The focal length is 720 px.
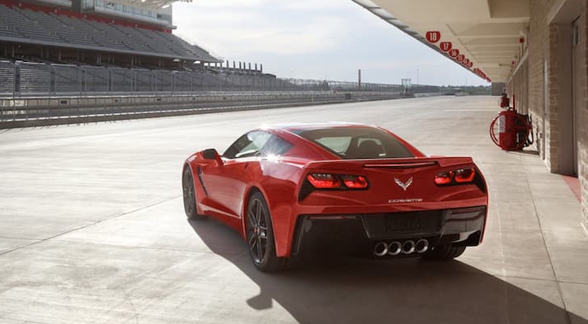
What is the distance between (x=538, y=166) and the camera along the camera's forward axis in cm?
1450

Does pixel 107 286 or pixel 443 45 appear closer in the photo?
pixel 107 286

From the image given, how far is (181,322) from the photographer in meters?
4.54

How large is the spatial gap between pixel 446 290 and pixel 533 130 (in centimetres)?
1575

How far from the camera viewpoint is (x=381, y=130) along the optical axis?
6.97 metres

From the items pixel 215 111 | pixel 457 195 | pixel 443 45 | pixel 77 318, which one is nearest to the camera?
pixel 77 318

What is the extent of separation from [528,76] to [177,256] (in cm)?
1956

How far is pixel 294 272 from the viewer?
5.91 metres

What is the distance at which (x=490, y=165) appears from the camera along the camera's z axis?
1443 cm

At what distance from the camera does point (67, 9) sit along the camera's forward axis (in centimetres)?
7723

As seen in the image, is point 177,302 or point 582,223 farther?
point 582,223

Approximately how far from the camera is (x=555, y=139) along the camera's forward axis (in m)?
13.2

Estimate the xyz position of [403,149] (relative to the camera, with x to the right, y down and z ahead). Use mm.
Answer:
(984, -113, 6568)

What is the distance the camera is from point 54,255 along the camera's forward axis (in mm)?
6403

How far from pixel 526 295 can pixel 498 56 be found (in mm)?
44852

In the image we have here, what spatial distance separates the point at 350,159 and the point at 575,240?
2638 millimetres

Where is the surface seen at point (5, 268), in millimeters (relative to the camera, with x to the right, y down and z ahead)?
(-2407, 886, 5911)

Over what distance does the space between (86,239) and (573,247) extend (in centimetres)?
470

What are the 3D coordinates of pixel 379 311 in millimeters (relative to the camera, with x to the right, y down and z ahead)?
(563, 987, 4822)

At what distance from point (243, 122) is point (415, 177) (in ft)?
92.3

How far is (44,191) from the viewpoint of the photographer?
10501 millimetres

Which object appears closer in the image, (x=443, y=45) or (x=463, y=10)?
(x=463, y=10)

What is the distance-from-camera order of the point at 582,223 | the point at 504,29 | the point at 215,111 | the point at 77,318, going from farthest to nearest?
the point at 215,111 → the point at 504,29 → the point at 582,223 → the point at 77,318
